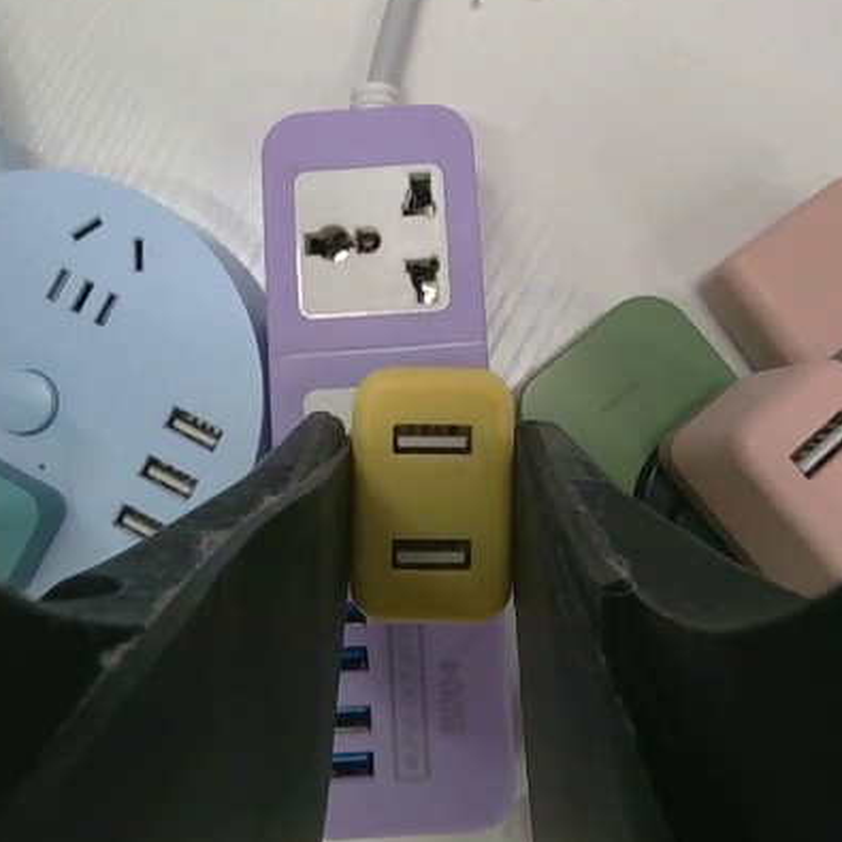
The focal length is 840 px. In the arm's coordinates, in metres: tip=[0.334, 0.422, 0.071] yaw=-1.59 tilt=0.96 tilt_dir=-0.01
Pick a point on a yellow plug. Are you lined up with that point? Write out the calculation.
Yellow plug: at (431, 427)
Where the gripper would land if lowered straight down: (432, 441)
Error right in the picture ≈ 0.001 m
Error up in the picture ≈ 0.003 m
Picture right, in the arm's axes = (cos(yaw), sin(yaw)) = (cos(-1.59), sin(-1.59)) = (-0.019, -1.000)
Picture up, in the arm's axes = (-sin(yaw), cos(yaw)) = (1.000, -0.019)
Move = error right · picture right + error up · picture up = 0.001 · (-0.019, -1.000) + 0.003 · (1.000, -0.019) = (0.003, -0.001) m
Target = tip + move = (0.334, 0.422) + (0.003, -0.001) = (0.337, 0.421) m
Distance to move = √(0.003² + (-0.001)²) = 0.003 m
Lined up (within 0.02 m)? 0.003 < 0.02, so yes
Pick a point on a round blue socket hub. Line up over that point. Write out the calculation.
Round blue socket hub: at (37, 312)
Where the gripper would land if lowered straight down: (432, 441)
Error right in the picture ≈ -0.091 m
Error up in the picture ≈ 0.027 m
Picture right, in the arm's axes = (cos(yaw), sin(yaw)) = (cos(-1.59), sin(-1.59)) = (-0.019, -1.000)
Picture up, in the arm's axes = (-sin(yaw), cos(yaw)) = (1.000, -0.019)
Move = error right · picture right + error up · picture up = -0.091 · (-0.019, -1.000) + 0.027 · (1.000, -0.019) = (0.029, 0.090) m
Target = tip + move = (0.334, 0.422) + (0.029, 0.090) = (0.363, 0.512) m
Distance to move = √(0.029² + 0.090²) = 0.095 m
Lined up before the move (within 0.02 m)? 0.095 ≥ 0.02, so no
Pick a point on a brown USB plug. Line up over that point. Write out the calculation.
Brown USB plug: at (828, 284)
Where the gripper would land if lowered straight down: (432, 441)
Error right in the picture ≈ 0.089 m
Error up in the picture ≈ 0.035 m
Picture right, in the arm's axes = (cos(yaw), sin(yaw)) = (cos(-1.59), sin(-1.59)) = (-0.019, -1.000)
Picture up, in the arm's axes = (-sin(yaw), cos(yaw)) = (1.000, -0.019)
Move = error right · picture right + error up · picture up = 0.089 · (-0.019, -1.000) + 0.035 · (1.000, -0.019) = (0.033, -0.090) m
Target = tip + move = (0.334, 0.422) + (0.033, -0.090) = (0.367, 0.332) m
Distance to move = √(0.033² + (-0.090)²) = 0.096 m
Lined up before the move (within 0.02 m)? 0.096 ≥ 0.02, so no
